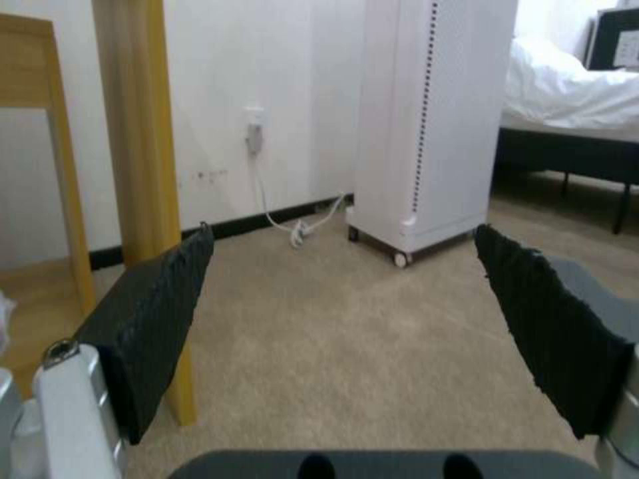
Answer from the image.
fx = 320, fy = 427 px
Operator: For this image, determine the depth of pixel (216,29).
1) 0.61 meters 2) 1.11 meters 3) 2.02 meters
Robot: 2
Operator: What's the length of the vector from pixel (300,34) to pixel (202,160)?
1) 0.06 meters 2) 0.56 meters 3) 0.12 meters 4) 0.26 meters
Robot: 2
Operator: Can you tell how far pixel (278,436) is from the camera?
1) 0.88 meters 2) 0.55 meters 3) 1.40 meters
Robot: 2
